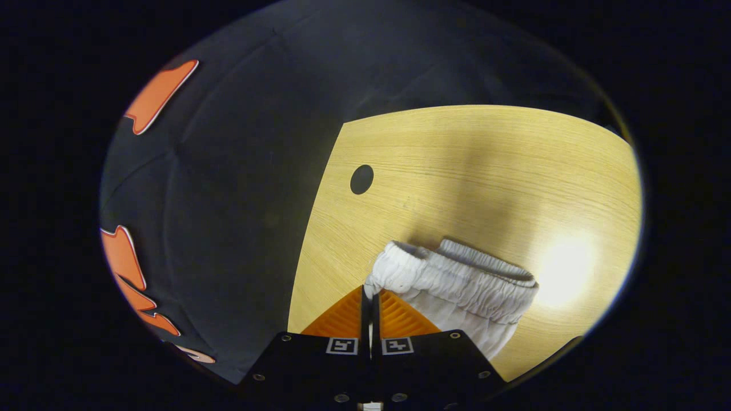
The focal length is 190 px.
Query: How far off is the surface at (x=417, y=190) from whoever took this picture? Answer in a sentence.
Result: The z-distance from the camera to the surface at (x=417, y=190) is 216 millimeters.
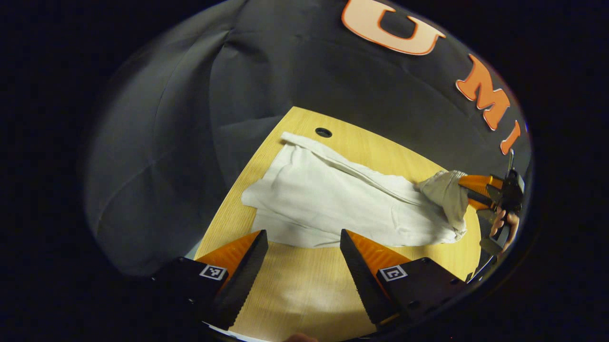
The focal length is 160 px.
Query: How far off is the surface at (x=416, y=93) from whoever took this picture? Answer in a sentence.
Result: The z-distance from the camera to the surface at (x=416, y=93) is 340 millimeters.
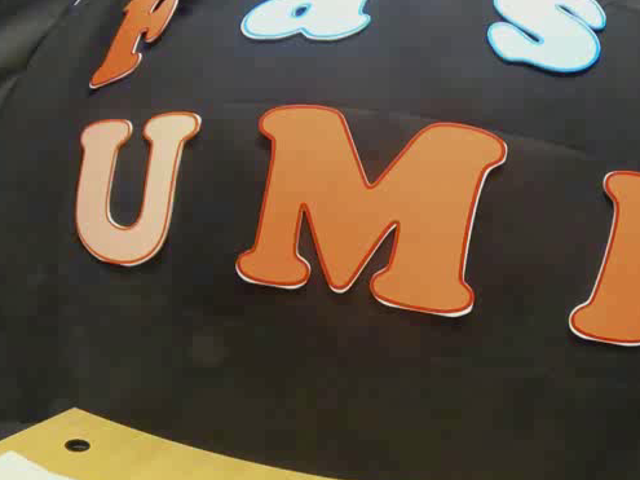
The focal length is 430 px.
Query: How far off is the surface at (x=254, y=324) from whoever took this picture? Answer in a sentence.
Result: The z-distance from the camera to the surface at (x=254, y=324) is 622 millimeters.
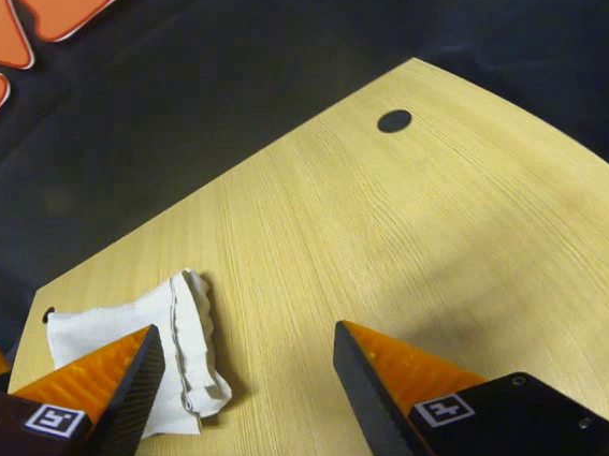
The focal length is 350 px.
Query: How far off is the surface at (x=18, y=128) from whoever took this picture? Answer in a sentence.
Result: The z-distance from the camera to the surface at (x=18, y=128) is 376 millimeters.
